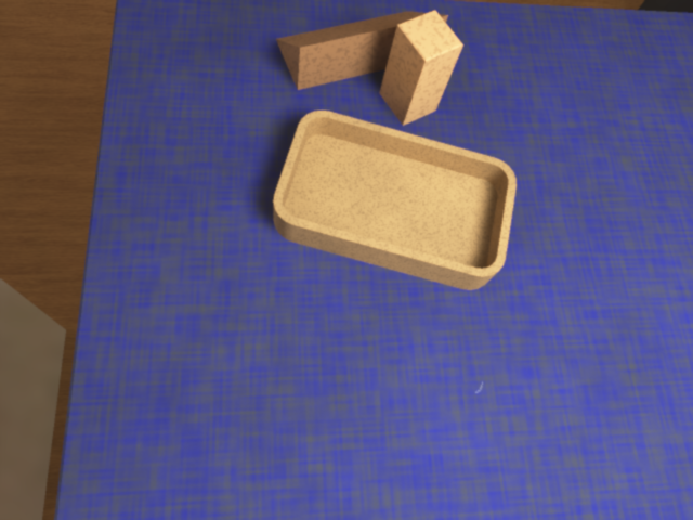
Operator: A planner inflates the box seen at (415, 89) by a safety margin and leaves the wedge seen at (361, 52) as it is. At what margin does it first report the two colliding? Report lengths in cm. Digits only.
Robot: 1.4
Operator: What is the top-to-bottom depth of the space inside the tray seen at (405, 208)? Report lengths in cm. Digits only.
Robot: 1.8
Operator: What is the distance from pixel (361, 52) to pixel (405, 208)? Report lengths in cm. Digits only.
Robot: 10.8
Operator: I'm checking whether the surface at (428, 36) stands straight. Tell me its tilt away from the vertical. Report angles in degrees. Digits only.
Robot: 90
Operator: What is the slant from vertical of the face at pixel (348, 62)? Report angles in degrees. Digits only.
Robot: 0
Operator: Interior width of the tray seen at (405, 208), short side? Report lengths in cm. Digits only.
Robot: 7.1
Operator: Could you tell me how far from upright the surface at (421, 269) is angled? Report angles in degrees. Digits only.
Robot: 0
